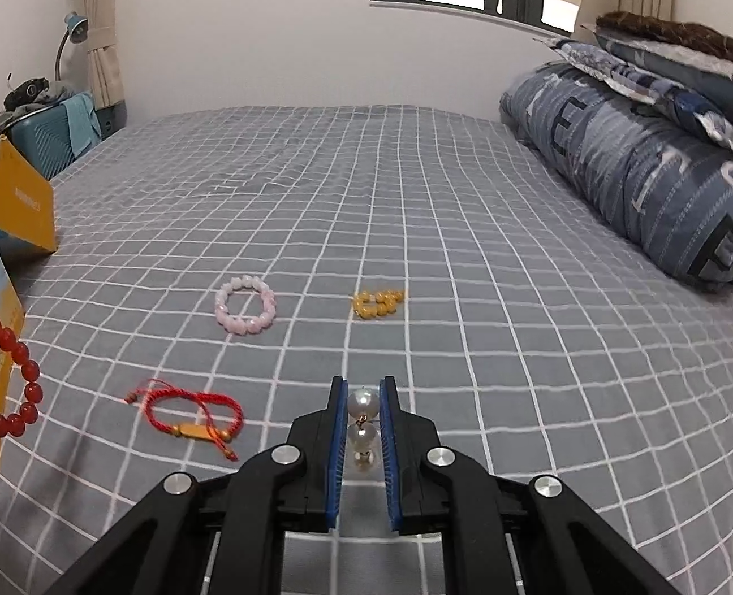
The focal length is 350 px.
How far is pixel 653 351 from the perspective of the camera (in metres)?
0.275

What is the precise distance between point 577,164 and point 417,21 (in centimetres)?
69.3

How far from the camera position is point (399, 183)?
2.121 feet

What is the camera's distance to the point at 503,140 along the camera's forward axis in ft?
2.954

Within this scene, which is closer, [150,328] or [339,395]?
[339,395]

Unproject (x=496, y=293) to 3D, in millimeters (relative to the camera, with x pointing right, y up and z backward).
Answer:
(139, 5, -356)

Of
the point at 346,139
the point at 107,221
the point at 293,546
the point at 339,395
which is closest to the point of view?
the point at 339,395

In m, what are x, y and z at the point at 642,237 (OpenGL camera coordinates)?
(0.508, 0.114, -0.488)

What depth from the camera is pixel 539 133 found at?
78.2cm

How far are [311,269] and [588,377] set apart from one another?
0.300 metres

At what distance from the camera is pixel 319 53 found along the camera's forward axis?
3.055 ft

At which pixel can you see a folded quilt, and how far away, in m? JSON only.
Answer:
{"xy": [652, 178], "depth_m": 0.414}

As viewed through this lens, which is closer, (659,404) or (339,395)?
(339,395)

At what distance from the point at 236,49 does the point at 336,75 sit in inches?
14.60

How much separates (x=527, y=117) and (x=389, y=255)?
76.2 cm

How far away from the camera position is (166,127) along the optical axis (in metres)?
0.937

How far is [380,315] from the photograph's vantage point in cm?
31.6

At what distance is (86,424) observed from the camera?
0.192 meters

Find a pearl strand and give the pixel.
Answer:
(363, 425)

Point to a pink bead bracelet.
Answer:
(246, 305)
